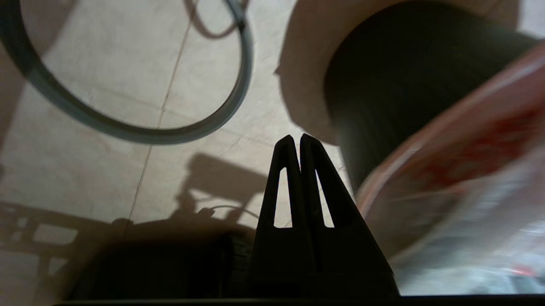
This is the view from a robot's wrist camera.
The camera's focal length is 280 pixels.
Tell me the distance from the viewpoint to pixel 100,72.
34.9 centimetres
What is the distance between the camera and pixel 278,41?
34.9 centimetres
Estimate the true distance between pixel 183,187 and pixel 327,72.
32.9 centimetres
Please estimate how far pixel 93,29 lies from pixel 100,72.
5.4 centimetres
